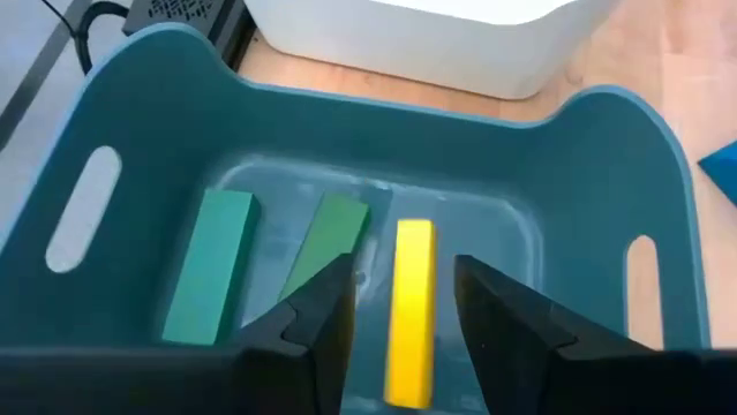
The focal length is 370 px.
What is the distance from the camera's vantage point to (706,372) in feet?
0.110

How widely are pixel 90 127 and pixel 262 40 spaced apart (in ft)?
0.428

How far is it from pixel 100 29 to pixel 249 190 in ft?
3.793

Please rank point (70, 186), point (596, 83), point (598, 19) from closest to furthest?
point (70, 186)
point (598, 19)
point (596, 83)

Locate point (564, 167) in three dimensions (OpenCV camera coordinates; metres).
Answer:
(0.083, -0.017, 0.156)

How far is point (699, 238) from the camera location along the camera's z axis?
0.107 metres

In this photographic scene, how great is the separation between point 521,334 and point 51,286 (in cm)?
14.7

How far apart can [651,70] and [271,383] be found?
27.2 cm

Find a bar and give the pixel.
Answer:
[411,309]

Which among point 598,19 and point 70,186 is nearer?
point 70,186

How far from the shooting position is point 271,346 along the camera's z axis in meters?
0.059

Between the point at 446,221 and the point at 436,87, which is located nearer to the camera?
the point at 446,221

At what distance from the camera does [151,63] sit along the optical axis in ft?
0.465

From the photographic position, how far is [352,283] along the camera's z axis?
0.091 m

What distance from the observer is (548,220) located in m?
0.179

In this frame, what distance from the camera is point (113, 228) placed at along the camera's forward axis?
0.480 ft

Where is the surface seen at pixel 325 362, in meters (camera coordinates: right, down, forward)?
(-0.008, 0.029, 0.069)

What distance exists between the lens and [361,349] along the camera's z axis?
169mm
